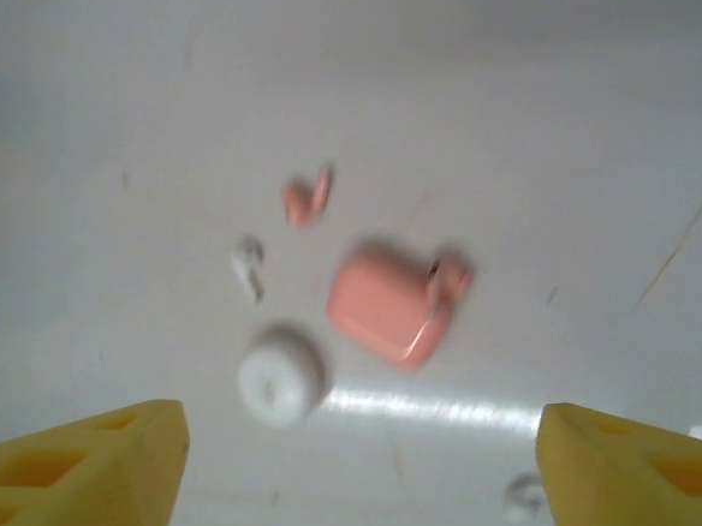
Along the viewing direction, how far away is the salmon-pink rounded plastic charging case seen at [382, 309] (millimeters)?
225 mm
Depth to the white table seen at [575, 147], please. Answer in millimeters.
201 mm
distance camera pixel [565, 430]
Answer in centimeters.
8.2 cm
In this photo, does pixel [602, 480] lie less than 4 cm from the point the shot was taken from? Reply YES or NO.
NO
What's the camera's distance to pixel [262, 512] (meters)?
0.303 m
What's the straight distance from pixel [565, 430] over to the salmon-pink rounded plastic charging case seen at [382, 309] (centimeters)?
14.6 cm
